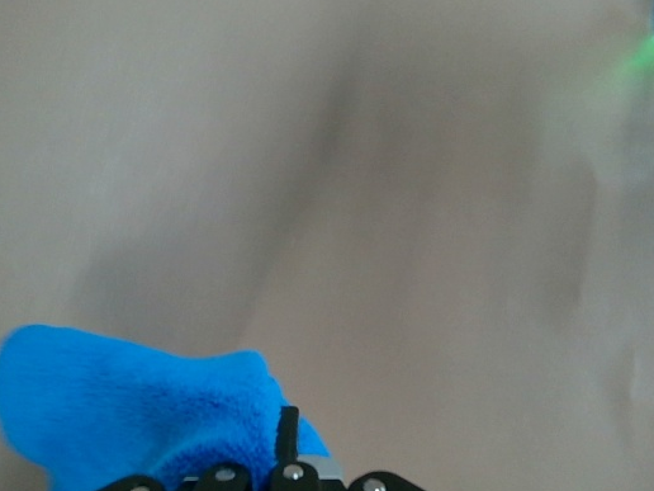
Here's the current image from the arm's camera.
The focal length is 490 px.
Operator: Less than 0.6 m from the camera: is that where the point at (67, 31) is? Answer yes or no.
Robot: yes
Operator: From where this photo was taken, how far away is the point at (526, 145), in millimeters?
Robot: 627 mm from the camera.
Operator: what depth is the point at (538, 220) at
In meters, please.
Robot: 0.609 m from the camera.
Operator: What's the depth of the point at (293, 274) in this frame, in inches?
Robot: Somewhere near 17.5 in.
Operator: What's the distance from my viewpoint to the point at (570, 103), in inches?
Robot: Roughly 27.1 in.
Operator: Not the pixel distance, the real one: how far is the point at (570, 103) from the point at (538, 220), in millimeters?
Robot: roughly 199 mm
